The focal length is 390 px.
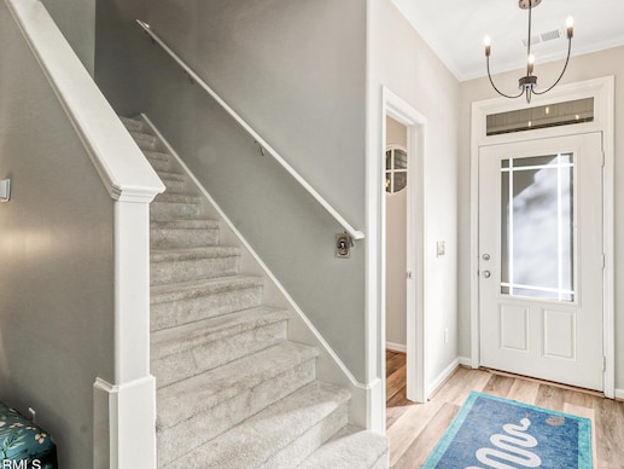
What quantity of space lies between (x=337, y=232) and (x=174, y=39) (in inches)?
91.4

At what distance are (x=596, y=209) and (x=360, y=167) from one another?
2090mm

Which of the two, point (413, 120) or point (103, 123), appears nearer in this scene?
point (103, 123)

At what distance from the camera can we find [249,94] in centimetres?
273

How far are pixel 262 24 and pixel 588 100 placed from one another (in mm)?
2572

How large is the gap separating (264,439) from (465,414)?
1.62m

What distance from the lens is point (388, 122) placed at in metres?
4.15

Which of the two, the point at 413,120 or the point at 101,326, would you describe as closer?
the point at 101,326

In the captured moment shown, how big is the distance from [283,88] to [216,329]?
1.52m

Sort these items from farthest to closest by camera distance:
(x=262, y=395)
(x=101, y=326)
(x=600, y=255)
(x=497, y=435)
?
(x=600, y=255), (x=497, y=435), (x=262, y=395), (x=101, y=326)

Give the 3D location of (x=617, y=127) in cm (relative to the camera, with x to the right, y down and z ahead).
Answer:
(231, -81, 286)

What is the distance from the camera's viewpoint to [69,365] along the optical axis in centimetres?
165

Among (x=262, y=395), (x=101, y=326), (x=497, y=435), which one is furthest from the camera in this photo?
(x=497, y=435)

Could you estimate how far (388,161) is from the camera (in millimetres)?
4235

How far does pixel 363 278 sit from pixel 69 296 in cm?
139

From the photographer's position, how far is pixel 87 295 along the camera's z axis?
154 cm

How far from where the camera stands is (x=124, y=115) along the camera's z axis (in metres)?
3.94

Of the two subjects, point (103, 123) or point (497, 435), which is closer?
point (103, 123)

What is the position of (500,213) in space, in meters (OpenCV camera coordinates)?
(1.67, -0.19, 3.40)

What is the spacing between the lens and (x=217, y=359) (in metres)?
2.10

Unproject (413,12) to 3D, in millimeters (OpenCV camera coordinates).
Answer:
(686, -1496, 2610)

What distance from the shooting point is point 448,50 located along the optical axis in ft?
10.2

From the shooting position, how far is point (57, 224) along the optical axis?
1711 mm
